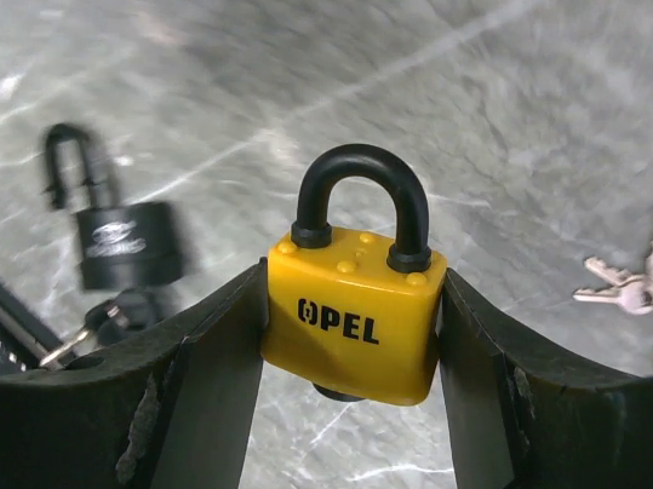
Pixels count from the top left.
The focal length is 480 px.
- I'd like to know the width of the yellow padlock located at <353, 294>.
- About 45 millimeters
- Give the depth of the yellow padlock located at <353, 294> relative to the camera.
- About 117 millimeters
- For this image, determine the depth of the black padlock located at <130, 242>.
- About 267 millimeters
